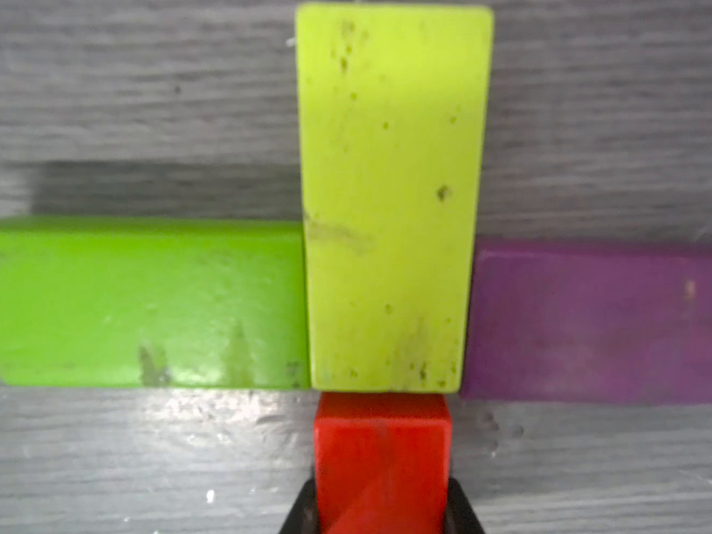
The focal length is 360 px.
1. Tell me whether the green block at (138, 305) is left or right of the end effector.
Left.
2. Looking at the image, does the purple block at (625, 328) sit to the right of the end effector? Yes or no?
Yes.
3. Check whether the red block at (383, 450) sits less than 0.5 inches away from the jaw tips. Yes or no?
No.
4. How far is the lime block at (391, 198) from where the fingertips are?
Approximately 7.4 centimeters.
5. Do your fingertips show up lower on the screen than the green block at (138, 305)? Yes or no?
Yes.
